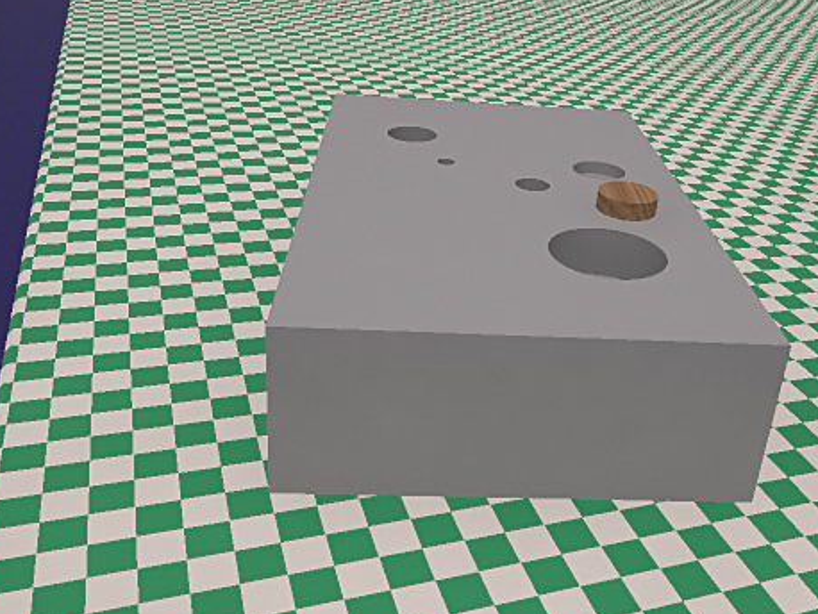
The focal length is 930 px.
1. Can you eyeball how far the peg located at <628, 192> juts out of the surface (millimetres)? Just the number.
6
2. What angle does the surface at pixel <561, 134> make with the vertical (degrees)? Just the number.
90
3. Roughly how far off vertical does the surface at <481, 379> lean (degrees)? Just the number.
0
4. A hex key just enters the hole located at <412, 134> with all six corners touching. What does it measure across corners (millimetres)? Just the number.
21
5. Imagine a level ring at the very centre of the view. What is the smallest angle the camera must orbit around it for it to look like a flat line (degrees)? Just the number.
29
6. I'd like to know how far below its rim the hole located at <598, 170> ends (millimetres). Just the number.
5
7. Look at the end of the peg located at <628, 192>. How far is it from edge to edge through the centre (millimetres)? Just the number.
21
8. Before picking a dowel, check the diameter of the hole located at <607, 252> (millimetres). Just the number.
38
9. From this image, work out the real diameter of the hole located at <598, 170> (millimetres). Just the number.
21
